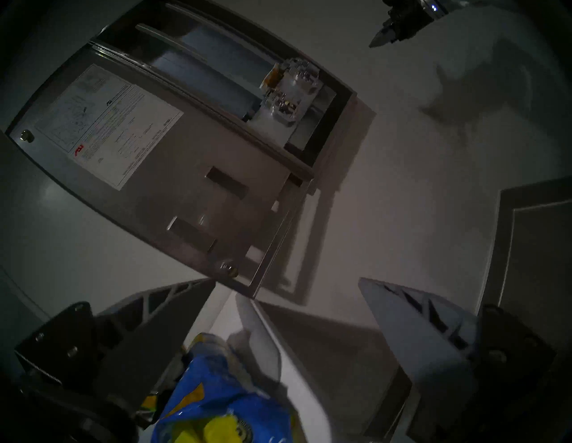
Query: I want to know how far the torn blue bag at (216,396) is from the surface at (344,252). In centimeters, please. No need to be exact. Don't use digits.
Result: Forty-six centimetres.
Query: distance from camera to the surface at (291,245), in centimeters? No need to be exact. Don't use digits.
Result: Fifty-two centimetres.
Query: From the camera's point of view, which is nearer: the torn blue bag at (216,396) or the surface at (362,402)?
Result: The torn blue bag at (216,396).
Query: please estimate depth for the surface at (344,252)
In centimeters, please. No need to be exact. Don't use digits.
Result: Fifty-six centimetres.
Query: What's the as-the-crow-flies distance from the surface at (229,239) to the surface at (449,129), in centimeters? No need to be exact. Don't use digits.
Result: Ninety-three centimetres.
Query: Tell me the distance from the viewpoint to the surface at (449,129). In centimeters, please. No need to be exact. Don't use digits.
Result: Seventy-seven centimetres.
Query: How far away does the surface at (229,239) sit from the point where this was shot, in centimeters? No need to be exact. Don't use digits.
Result: Forty-two centimetres.
Query: Is the surface at (206,117) more than 95 centimetres from where the picture was taken?
Result: No.
